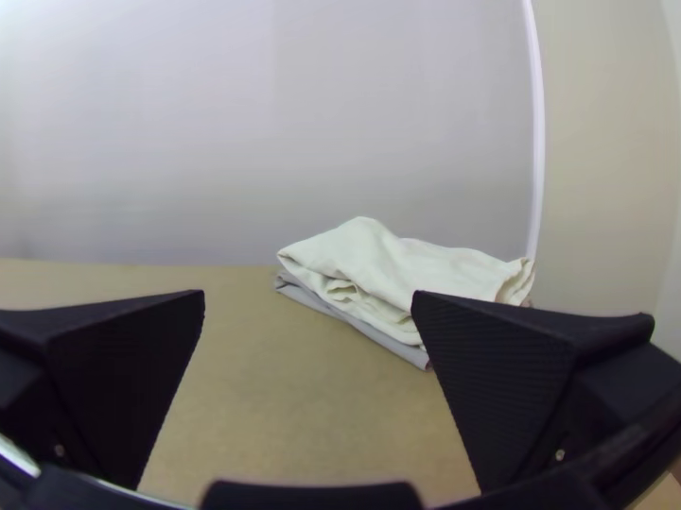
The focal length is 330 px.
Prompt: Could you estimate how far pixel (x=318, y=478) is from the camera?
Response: 18.3 cm or so.

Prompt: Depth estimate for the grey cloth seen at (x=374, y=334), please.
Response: Depth: 34.2 cm.

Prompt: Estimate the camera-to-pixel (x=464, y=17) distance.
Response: About 51.5 cm from the camera.

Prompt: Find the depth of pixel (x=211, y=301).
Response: Its depth is about 42.6 cm.

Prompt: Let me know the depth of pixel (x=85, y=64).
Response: It's about 46.1 cm away.

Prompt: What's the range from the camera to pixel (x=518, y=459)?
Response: It's roughly 5.5 cm from the lens.

